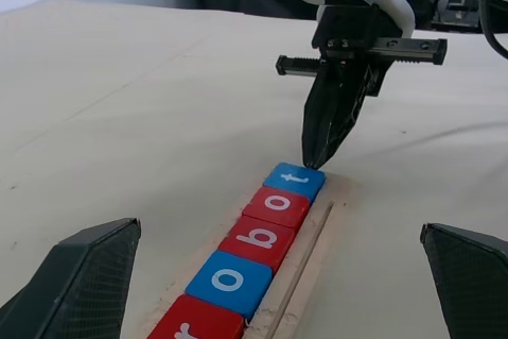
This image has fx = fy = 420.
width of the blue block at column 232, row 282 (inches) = 1.2
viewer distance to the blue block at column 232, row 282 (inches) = 7.0
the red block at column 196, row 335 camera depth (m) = 0.154
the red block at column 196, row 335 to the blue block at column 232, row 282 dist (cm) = 3.0
